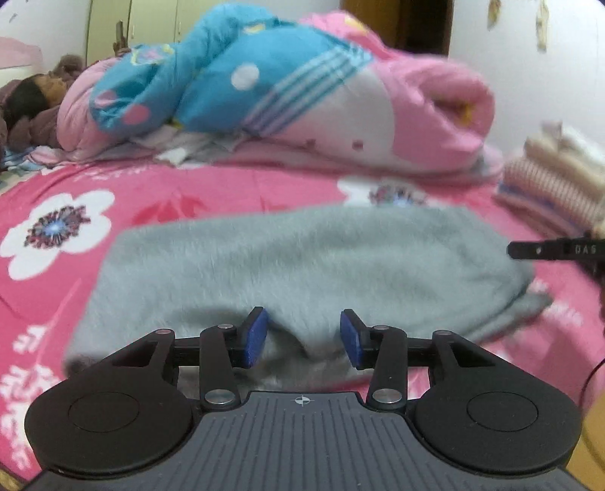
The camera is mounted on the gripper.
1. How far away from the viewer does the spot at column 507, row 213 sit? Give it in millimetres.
It's about 567 millimetres away.
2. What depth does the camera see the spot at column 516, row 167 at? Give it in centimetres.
52.9 centimetres or so.
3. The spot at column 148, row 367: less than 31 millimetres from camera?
no
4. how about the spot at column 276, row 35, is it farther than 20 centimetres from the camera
yes
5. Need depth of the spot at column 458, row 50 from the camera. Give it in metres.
Depth: 1.575 metres.
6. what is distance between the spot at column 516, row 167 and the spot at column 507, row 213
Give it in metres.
It comes to 0.119 metres.
